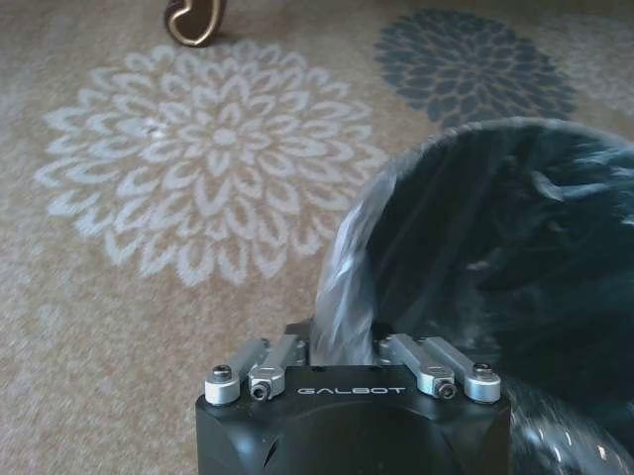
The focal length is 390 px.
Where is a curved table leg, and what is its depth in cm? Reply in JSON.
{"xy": [192, 20], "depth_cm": 58.3}
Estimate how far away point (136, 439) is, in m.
0.35
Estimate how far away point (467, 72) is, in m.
0.69
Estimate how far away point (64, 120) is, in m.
0.51
